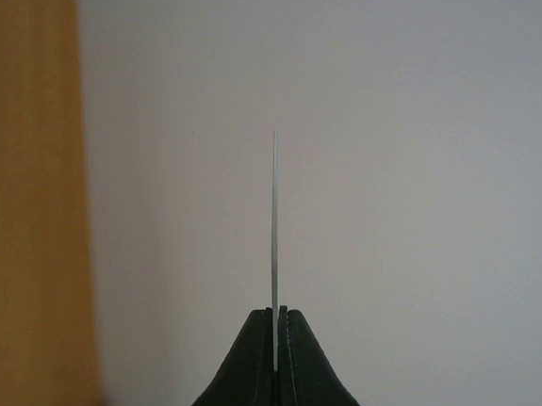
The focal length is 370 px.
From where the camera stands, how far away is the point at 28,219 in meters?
0.521

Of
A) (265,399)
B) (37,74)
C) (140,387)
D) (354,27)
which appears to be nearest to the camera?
(265,399)

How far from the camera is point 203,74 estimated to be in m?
0.589

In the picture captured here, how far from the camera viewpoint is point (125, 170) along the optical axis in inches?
24.61

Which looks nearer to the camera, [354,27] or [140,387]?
[354,27]

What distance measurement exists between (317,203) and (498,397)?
33.3 centimetres

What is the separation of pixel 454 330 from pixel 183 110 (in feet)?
1.660

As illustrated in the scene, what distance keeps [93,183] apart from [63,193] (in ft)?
0.208

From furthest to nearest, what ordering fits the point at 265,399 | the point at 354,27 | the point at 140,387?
the point at 140,387
the point at 354,27
the point at 265,399

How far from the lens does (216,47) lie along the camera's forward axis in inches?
23.00

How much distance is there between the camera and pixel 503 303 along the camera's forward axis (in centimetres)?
45.7

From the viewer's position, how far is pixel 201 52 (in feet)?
1.942

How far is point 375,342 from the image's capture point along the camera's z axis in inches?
19.73

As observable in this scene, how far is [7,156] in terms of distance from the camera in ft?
1.638

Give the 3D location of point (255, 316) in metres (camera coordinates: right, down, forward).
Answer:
(-0.003, 0.025, 0.084)

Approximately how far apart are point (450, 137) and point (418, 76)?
0.092 m

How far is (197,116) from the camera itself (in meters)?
0.590

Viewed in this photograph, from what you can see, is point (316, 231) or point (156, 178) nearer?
point (316, 231)

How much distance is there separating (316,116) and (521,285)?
0.343 meters

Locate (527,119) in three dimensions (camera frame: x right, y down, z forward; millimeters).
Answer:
(319, -104, 452)

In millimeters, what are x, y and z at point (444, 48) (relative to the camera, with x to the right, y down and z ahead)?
(230, -205, 483)

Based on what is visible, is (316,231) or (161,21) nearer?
(316,231)

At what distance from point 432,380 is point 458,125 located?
333 millimetres
